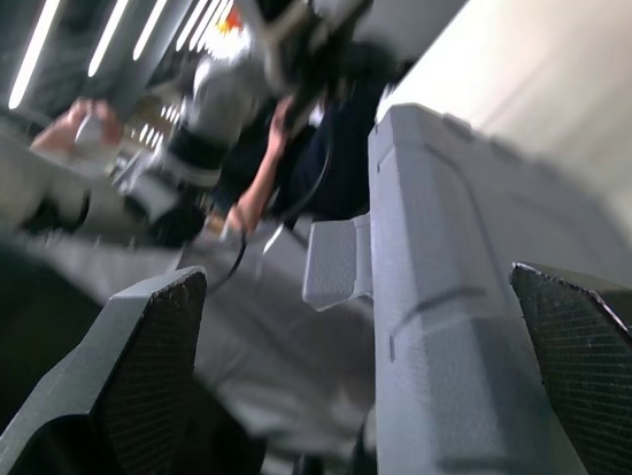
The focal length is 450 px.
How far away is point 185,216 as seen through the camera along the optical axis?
0.428 m

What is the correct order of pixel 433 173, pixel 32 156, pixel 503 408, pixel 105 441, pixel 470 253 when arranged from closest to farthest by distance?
pixel 105 441
pixel 503 408
pixel 470 253
pixel 433 173
pixel 32 156

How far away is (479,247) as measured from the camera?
121 mm

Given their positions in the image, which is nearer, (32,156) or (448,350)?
(448,350)

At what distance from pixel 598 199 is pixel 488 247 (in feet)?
0.575

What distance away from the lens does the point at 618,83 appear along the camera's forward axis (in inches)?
11.46

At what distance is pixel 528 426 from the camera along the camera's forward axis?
8.4 centimetres

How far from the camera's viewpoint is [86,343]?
0.067m

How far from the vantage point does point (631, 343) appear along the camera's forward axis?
6.3cm

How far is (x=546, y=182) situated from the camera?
0.260 meters

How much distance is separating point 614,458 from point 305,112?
0.317 meters

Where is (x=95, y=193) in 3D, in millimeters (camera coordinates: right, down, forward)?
(-191, -38, 394)

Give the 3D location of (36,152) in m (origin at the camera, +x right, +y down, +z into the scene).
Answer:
(-0.229, -0.070, 0.370)

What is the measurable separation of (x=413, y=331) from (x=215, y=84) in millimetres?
342

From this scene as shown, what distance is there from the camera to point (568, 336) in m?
0.078

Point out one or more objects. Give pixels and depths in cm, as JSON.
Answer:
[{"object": "lid", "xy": [459, 312], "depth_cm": 9.8}]

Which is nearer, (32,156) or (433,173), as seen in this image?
(433,173)
